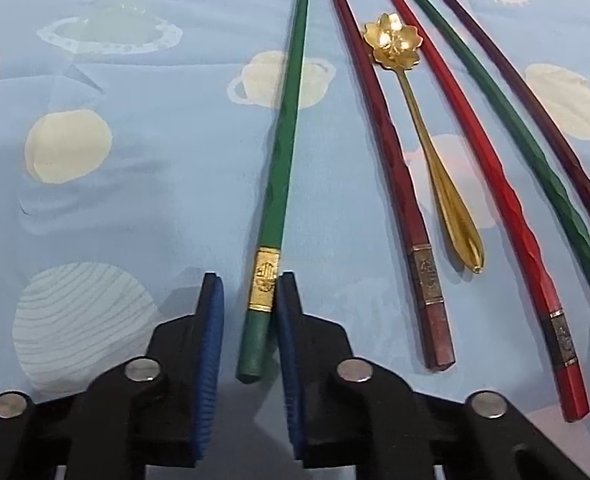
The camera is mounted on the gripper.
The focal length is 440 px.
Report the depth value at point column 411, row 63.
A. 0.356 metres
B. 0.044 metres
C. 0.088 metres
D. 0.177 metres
D. 0.177 metres

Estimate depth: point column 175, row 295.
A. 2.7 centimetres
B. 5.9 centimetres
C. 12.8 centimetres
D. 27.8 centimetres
C. 12.8 centimetres

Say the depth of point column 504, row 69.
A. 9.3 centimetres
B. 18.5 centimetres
B. 18.5 centimetres

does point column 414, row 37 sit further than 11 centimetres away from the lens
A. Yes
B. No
A. Yes

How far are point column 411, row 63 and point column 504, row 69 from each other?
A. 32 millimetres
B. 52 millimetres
B. 52 millimetres

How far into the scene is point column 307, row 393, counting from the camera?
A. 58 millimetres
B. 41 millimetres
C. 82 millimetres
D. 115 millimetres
C. 82 millimetres

